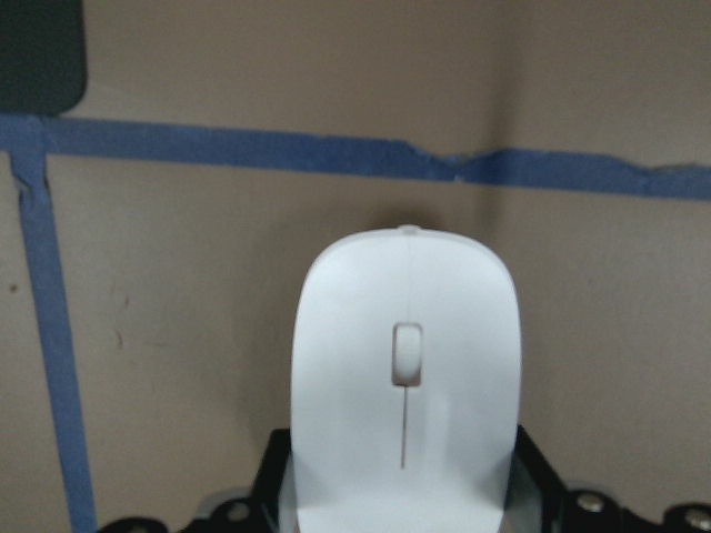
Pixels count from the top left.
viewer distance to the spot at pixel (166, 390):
6.3in
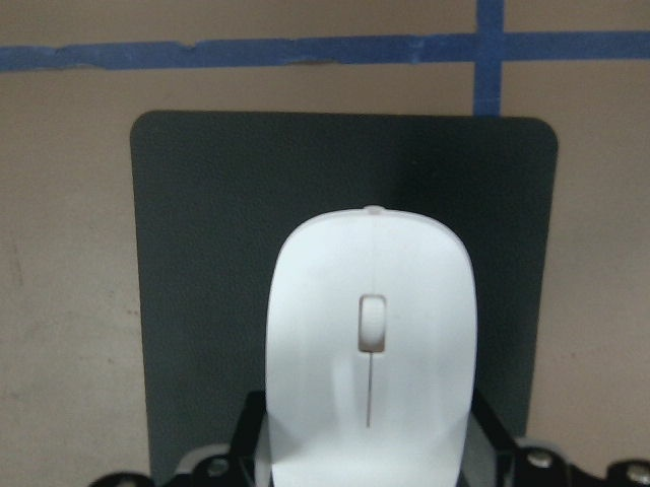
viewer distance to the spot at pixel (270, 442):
5.5in
